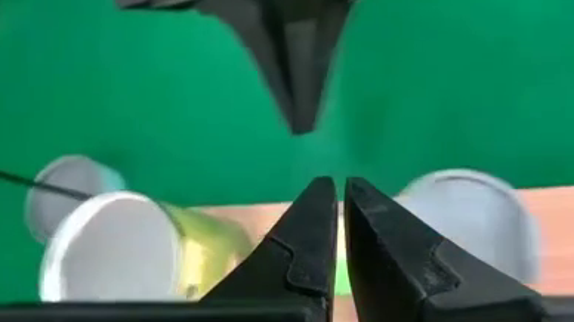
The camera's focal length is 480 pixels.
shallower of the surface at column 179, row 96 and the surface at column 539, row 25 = surface at column 539, row 25
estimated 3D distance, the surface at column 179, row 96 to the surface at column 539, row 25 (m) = 0.274
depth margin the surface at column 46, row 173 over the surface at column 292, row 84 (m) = 0.137
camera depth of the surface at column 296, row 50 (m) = 0.220
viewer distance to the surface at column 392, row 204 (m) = 0.089
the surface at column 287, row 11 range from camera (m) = 0.214
